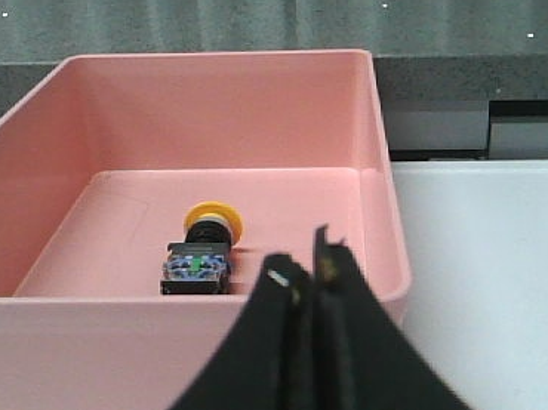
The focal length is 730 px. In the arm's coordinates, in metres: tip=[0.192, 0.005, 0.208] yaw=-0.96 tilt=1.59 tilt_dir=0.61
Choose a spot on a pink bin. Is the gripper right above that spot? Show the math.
Pink bin: at (12, 338)
Spot straight below the gripper: below the image
Error right in the image ≈ -0.124 m
Error up in the image ≈ 0.143 m
Image right, in the arm's axes = (cos(yaw), sin(yaw)) = (cos(-0.96), sin(-0.96)) = (0.574, -0.819)
Image up, in the arm's axes = (-sin(yaw), cos(yaw)) = (0.819, 0.574)
Move = error right × image right + error up × image up = -0.124 × (0.574, -0.819) + 0.143 × (0.819, 0.574) = (0.046, 0.184) m
New position = tip + move = (0.192, 0.005) + (0.046, 0.184) = (0.238, 0.189) m
Length of the move = √(0.046² + 0.184²) = 0.190 m
Lined up (within 0.02 m)? 0.190 ≥ 0.02, so no
